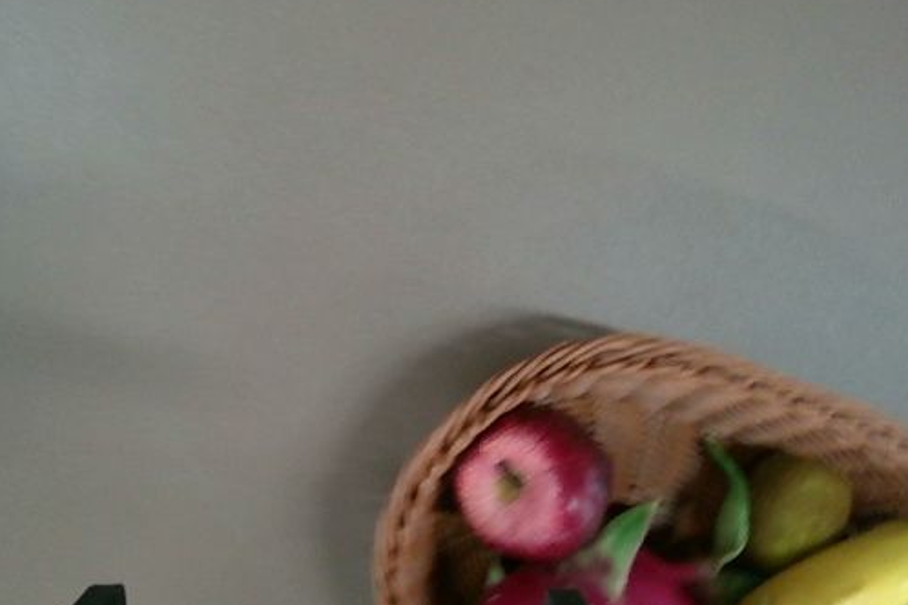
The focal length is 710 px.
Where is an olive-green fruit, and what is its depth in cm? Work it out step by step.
Position in the image: (801, 500)
Endpoints: (797, 558), (802, 460)
Apparent span = √((802 - 797)² + (558 - 460)²) = 98 px
Physical span ≈ 5.2 cm
Distance = focal length × physical span / apparent span = 710 × 5.2 / 98 = 37.7 cm
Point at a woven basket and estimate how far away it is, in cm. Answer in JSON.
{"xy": [648, 394], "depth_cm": 38.2}
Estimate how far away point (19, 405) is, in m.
0.382
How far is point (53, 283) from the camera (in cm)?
37.2
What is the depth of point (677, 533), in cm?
40.7
